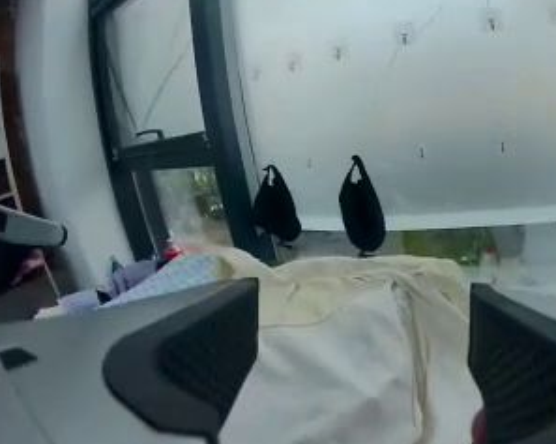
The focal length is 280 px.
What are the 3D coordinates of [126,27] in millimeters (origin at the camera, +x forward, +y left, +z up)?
(1157, 796, 871)

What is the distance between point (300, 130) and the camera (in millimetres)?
841

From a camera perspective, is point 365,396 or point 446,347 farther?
point 446,347

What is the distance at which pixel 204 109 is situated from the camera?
0.910 metres

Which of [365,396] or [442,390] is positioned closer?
[365,396]

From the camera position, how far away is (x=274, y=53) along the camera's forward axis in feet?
2.582

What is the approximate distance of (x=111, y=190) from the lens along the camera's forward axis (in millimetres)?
1538

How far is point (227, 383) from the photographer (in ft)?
0.281

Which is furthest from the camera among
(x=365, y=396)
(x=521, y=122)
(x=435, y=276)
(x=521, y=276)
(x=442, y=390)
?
(x=521, y=276)

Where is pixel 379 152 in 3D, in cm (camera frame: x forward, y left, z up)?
(72.3, -27.3, 18.6)

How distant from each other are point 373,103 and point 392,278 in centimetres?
50.4

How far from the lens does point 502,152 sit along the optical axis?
52.9cm

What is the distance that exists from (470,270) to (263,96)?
867mm

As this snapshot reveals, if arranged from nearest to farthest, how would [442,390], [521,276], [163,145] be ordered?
[442,390] < [521,276] < [163,145]

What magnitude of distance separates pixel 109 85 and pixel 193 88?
2.445 feet

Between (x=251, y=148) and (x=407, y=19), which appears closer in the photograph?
(x=407, y=19)

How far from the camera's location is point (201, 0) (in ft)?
2.499

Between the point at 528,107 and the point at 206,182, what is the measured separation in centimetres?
117.9

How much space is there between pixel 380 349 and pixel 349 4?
0.776 metres

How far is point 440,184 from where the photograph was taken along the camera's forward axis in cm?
65.9

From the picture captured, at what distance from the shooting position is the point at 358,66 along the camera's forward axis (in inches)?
25.71

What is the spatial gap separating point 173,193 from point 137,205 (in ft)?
1.206

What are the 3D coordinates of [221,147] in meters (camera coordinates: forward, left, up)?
(0.923, 0.189, 0.236)
